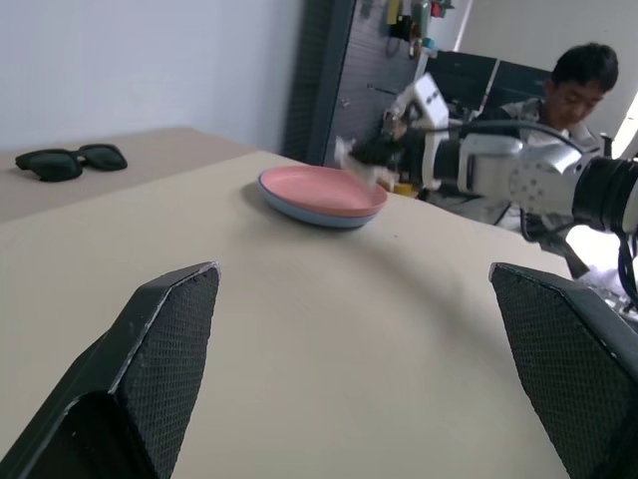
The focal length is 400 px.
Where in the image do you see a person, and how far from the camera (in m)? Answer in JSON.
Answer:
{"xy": [583, 84], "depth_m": 0.958}

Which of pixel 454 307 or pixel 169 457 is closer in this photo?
pixel 169 457

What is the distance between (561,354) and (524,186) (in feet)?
1.120

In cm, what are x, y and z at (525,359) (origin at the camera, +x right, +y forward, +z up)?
(4.5, 8.5, -2.6)

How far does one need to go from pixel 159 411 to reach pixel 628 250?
1.310 feet

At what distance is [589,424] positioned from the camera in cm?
6.4

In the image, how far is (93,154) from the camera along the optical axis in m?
0.540

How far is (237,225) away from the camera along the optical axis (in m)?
0.482

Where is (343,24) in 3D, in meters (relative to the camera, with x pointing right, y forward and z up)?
(0.065, 1.043, 0.581)

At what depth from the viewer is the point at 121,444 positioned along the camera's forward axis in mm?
60

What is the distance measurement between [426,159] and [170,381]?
0.387 metres

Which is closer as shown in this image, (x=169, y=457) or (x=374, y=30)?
(x=169, y=457)

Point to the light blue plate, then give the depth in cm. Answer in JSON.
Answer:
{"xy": [311, 216], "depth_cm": 49.9}

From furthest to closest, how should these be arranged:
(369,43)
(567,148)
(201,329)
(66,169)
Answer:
1. (369,43)
2. (66,169)
3. (567,148)
4. (201,329)

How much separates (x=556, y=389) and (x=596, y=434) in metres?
0.011

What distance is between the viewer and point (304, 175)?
0.680 meters

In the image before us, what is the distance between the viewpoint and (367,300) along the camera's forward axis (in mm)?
390

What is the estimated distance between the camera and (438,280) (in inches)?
17.83

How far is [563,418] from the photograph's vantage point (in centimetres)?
7.1
